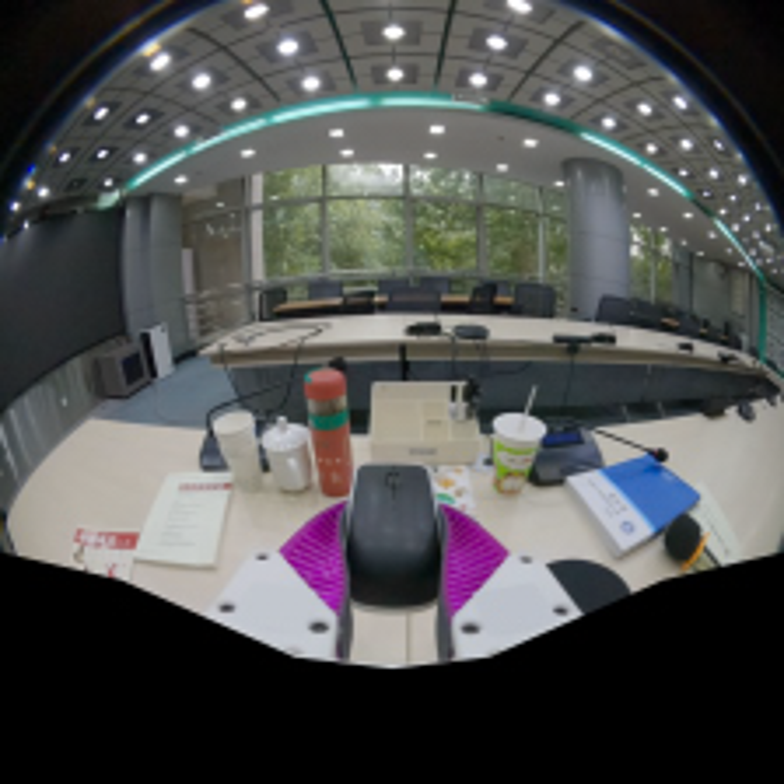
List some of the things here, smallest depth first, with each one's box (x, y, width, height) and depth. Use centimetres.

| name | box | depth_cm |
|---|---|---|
| black round object | [546, 560, 84, 52] | 28.7 |
| white booklet | [136, 472, 95, 95] | 40.6 |
| white paper cup | [494, 413, 52, 81] | 44.7 |
| red thermos bottle | [304, 368, 50, 129] | 45.3 |
| white paper cup | [214, 413, 48, 81] | 47.3 |
| white lidded teacup | [262, 416, 50, 74] | 48.0 |
| beige desk organizer | [371, 382, 109, 84] | 63.7 |

